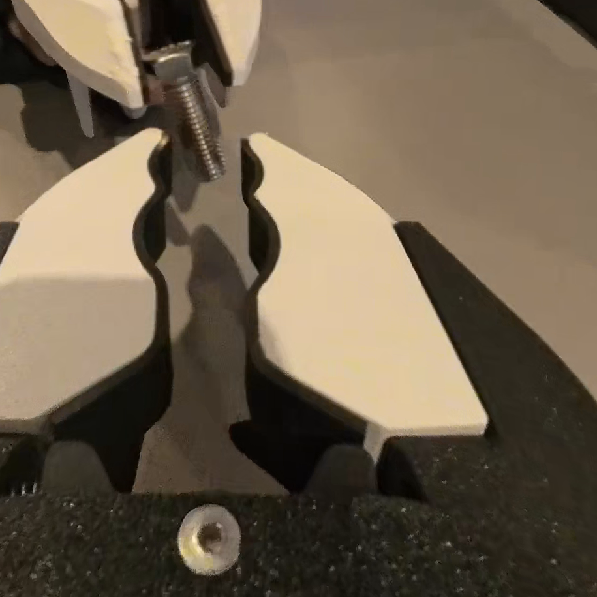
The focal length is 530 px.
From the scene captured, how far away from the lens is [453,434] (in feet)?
0.232

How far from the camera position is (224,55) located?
0.371ft

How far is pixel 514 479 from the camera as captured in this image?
6.8 cm

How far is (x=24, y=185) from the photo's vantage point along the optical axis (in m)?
0.206

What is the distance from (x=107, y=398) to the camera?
2.63 inches

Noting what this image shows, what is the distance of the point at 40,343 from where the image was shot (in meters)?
0.070

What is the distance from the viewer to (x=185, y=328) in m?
0.207
